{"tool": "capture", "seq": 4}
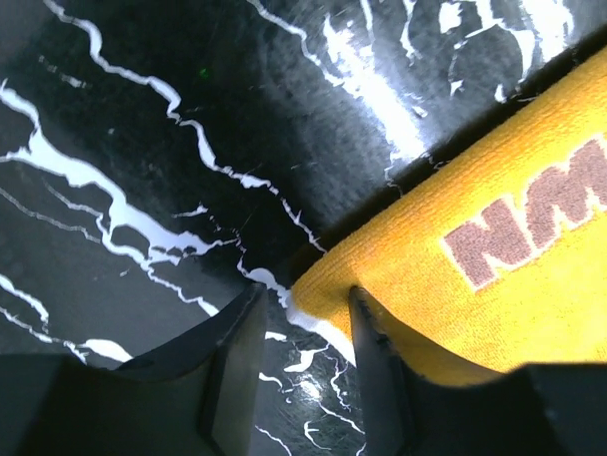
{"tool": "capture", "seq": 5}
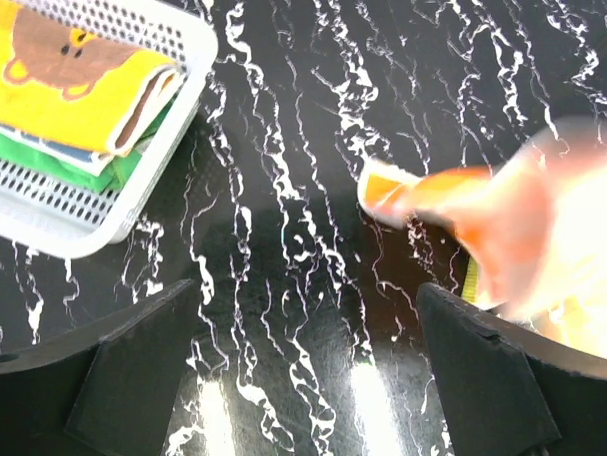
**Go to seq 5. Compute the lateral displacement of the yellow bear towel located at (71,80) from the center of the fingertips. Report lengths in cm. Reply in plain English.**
Relative to the jaws, the side-to-side position of the yellow bear towel located at (71,80) is 24.8 cm to the left.

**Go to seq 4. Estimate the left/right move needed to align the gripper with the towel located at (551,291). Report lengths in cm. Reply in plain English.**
The lateral shift required before the jaws line up with the towel located at (551,291) is 10.1 cm to the right.

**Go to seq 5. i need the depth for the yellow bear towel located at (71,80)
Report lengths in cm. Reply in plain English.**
As far as I can tell, the yellow bear towel located at (71,80) is 39.6 cm from the camera.

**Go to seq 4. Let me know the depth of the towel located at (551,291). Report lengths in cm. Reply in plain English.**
The distance between the lens and the towel located at (551,291) is 16.0 cm.

